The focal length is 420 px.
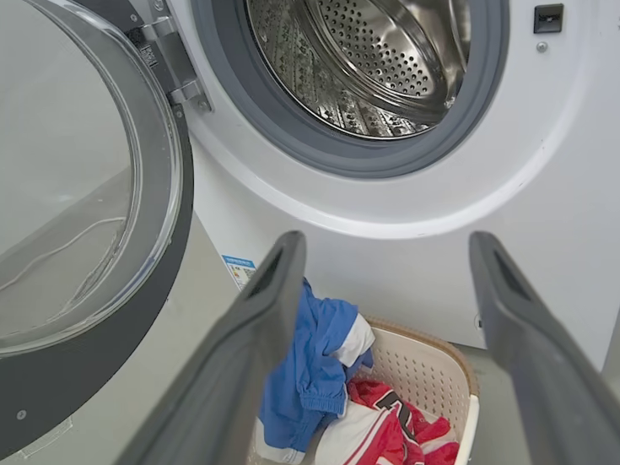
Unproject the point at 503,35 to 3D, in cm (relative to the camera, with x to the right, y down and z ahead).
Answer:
(16.6, -17.3, 33.4)

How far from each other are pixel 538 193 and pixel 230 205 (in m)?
0.432

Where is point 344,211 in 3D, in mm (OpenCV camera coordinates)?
(46, -29, 558)

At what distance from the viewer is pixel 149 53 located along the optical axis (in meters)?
0.492

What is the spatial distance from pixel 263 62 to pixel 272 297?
1.696 feet

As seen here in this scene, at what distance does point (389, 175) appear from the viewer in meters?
0.489

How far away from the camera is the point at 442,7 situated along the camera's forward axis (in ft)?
2.230

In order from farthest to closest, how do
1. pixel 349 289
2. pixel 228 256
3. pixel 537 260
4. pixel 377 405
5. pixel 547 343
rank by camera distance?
pixel 228 256, pixel 349 289, pixel 377 405, pixel 537 260, pixel 547 343

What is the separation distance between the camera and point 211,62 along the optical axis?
514 millimetres

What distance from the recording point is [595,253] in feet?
1.314

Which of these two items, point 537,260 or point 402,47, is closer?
point 537,260

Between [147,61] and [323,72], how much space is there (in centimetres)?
39.4

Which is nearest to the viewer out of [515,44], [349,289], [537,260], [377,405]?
[515,44]

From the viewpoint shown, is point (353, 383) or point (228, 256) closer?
point (353, 383)

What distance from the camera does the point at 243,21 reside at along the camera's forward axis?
0.519m

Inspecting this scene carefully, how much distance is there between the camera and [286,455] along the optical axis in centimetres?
54.9

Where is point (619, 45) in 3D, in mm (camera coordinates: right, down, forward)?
(234, -143, 277)

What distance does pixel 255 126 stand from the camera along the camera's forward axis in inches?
21.56

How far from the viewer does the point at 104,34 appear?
43.7 cm

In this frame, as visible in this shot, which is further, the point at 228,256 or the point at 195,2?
the point at 228,256

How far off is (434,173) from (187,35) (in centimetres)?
33.0

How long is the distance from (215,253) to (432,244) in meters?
0.654

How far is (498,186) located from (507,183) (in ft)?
0.035
